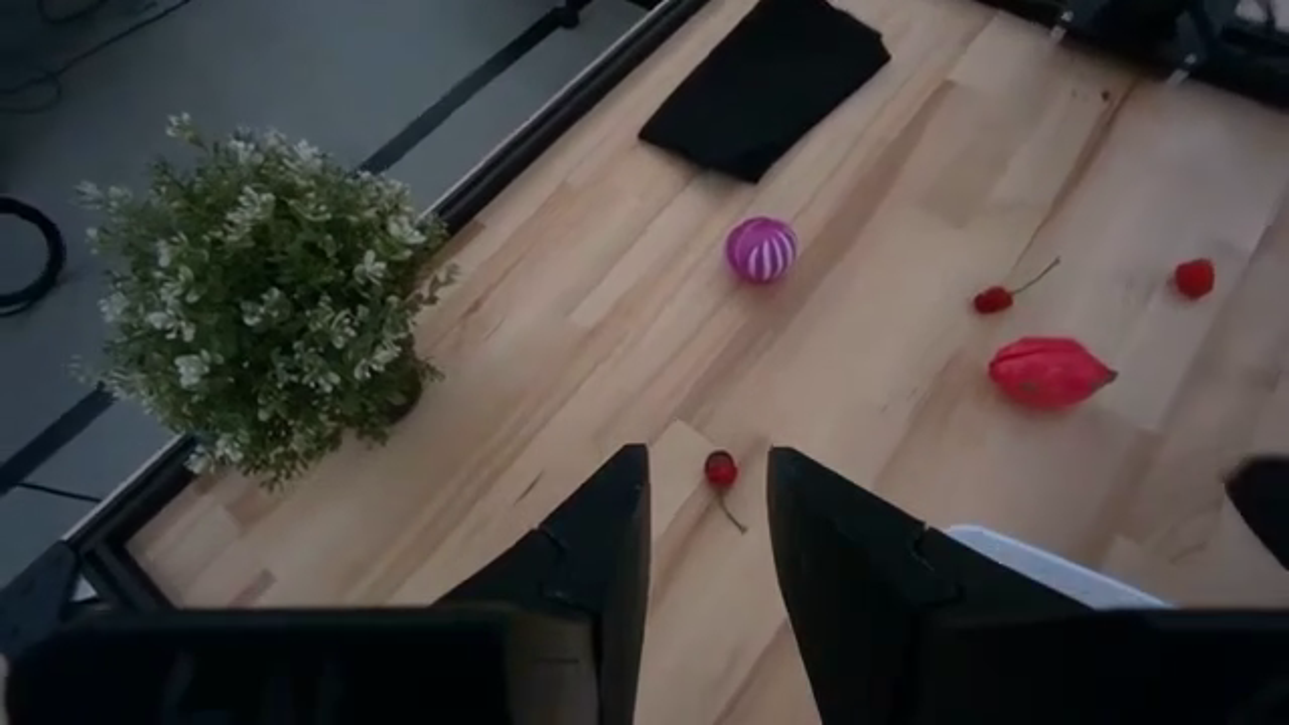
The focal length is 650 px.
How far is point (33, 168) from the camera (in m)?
1.821
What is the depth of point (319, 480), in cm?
46.1
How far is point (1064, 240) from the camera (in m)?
0.514
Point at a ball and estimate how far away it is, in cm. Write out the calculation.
Location: (758, 244)
Edge pixels: (726, 250), (796, 250)
Size in the image = 796 - 726 = 70 px
True size ≈ 5.2 cm
Depth = focal length · true size / size in the image = 650 · 5.2 / 70 = 48.3 cm
